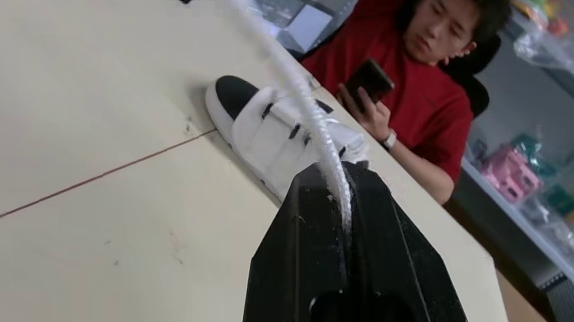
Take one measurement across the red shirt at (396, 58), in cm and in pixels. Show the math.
Real span ≈ 40.2 cm
Endpoints: (348, 18), (471, 122)
Apparent span = √((471 − 348)² + (122 − 18)²) = 161 px
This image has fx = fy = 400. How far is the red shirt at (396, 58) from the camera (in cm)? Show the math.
Distance = focal length × real span / apparent span = 400 × 40.2 / 161 = 99.9 cm
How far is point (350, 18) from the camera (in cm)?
101.9
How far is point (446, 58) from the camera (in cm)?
94.0
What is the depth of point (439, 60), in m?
0.939
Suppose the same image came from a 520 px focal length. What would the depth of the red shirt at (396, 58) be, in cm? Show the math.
Distance = focal length × real span / apparent span = 520 × 40.2 / 161 = 129.8 cm
